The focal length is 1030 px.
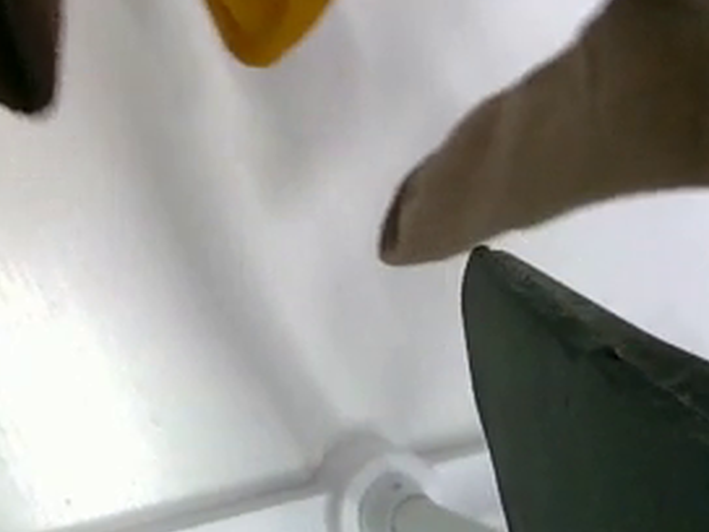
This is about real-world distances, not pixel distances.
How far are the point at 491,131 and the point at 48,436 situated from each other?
22.0 centimetres

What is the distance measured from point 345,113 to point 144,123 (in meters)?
0.101

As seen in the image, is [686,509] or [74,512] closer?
[686,509]

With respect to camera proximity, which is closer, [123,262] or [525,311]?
[525,311]

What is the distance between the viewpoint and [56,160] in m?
0.422

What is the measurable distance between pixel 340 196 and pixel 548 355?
0.377 meters

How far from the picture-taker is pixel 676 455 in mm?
90

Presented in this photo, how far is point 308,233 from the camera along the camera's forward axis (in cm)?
48.5

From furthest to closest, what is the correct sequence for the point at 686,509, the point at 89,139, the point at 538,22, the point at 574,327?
1. the point at 538,22
2. the point at 89,139
3. the point at 574,327
4. the point at 686,509

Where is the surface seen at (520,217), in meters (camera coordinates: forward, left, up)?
(0.356, -0.054, 0.017)

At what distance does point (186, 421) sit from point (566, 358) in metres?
0.367

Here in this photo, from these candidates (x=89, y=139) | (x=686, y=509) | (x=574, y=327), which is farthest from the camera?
(x=89, y=139)

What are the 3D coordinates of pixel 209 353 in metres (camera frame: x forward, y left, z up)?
(0.465, 0.065, -0.039)

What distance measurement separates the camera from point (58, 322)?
42.9cm

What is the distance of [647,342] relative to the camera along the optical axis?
0.369 ft

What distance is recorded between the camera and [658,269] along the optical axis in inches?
23.48

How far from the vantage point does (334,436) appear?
50.1 cm

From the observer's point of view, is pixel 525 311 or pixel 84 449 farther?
pixel 84 449

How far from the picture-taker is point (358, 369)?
505 millimetres

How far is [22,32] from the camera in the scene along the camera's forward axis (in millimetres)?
106

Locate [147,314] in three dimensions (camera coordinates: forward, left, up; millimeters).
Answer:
(449, 91, -21)

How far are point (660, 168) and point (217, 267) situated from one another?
8.38 inches

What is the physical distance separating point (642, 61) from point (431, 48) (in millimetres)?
191
